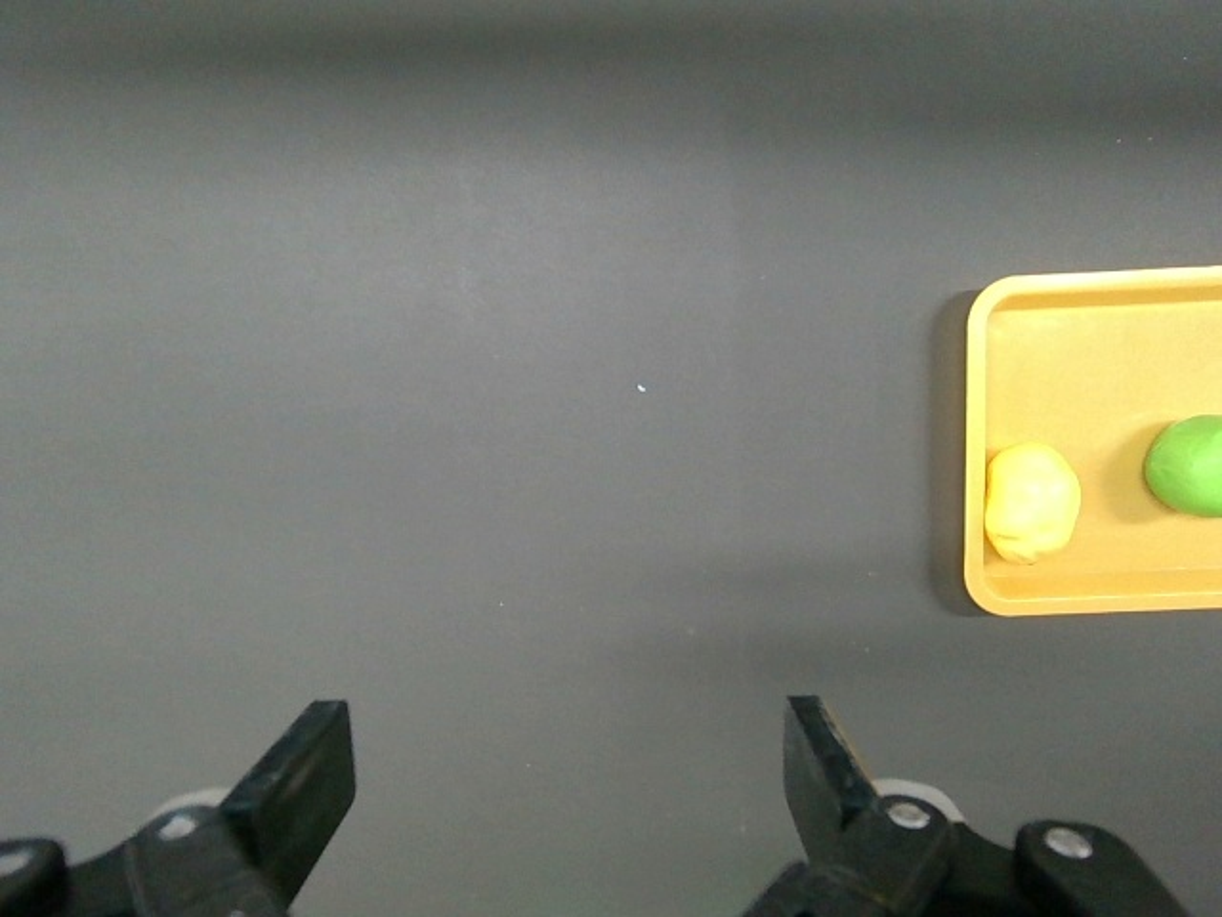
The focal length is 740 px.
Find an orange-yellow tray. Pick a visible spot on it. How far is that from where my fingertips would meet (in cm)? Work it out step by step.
Where the fingertips would meet: pixel (570, 746), depth ≈ 16.4 cm
Orange-yellow tray: pixel (1083, 362), depth ≈ 58.3 cm
Forward = object depth - fingertip depth = 58.3 - 16.4 = 41.9 cm
Right of the fingertips ≈ 38.1 cm
Down from the fingertips ≈ -14.5 cm
Straight-line distance = √(forward² + right² + down²) = √(41.9² + 38.1² + (-14.5)²) = 58.5 cm
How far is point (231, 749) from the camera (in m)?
0.648
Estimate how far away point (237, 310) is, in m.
0.599
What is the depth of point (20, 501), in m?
0.624
